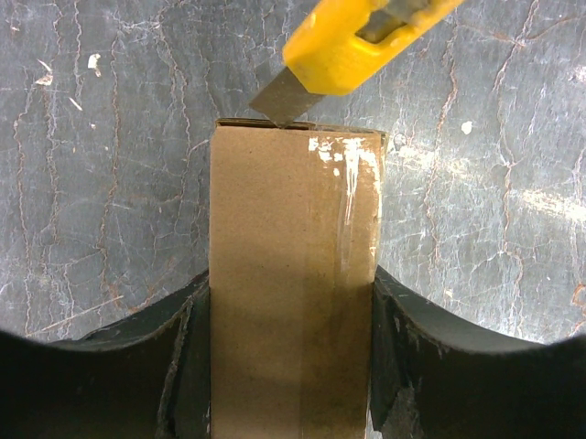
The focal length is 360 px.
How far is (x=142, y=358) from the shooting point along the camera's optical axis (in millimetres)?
63

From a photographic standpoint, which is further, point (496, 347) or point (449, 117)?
point (449, 117)

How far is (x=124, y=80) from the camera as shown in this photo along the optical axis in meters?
0.181

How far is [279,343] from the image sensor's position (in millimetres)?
109

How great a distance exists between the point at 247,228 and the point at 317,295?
1.15 inches

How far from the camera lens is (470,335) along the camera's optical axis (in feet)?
0.234

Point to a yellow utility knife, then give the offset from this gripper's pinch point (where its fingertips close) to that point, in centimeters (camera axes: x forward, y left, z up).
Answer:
(358, 37), offset (-8.0, -1.4, 5.5)

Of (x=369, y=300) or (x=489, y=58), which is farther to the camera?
(x=489, y=58)

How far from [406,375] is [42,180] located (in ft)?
0.637

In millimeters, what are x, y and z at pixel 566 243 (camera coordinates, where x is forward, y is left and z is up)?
(222, -167, -15)

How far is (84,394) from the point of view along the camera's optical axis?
0.052 meters

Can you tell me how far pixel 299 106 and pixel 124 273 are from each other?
14.8cm

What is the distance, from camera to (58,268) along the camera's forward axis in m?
0.189

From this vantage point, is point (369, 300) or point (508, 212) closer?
point (369, 300)

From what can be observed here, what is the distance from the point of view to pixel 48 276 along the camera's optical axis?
0.618 feet

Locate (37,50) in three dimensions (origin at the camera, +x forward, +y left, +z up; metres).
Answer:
(0.175, 0.129, 0.083)

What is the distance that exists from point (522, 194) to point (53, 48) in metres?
0.268

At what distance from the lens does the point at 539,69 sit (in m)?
0.206
